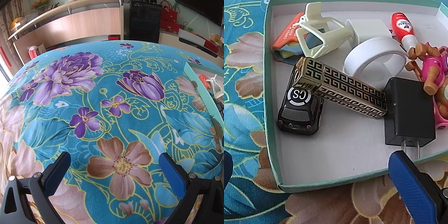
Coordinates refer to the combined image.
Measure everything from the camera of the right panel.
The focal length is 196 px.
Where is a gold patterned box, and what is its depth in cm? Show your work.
Pixel: (342, 85)
Edges: (335, 102), (346, 74)
Size in the image = √((346 - 335)² + (102 - 74)²) = 30 px
Actual size ≈ 2.3 cm
Depth = focal length · actual size / size in the image = 196 · 2.3 / 30 = 15.0 cm
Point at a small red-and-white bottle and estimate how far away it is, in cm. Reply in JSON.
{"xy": [402, 27], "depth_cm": 21.6}
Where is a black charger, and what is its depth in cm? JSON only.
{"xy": [406, 114], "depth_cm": 13.7}
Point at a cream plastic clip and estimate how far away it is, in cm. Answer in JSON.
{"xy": [319, 34], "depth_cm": 16.4}
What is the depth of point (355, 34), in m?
0.195
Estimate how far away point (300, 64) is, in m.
0.139
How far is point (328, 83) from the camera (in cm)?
13.6
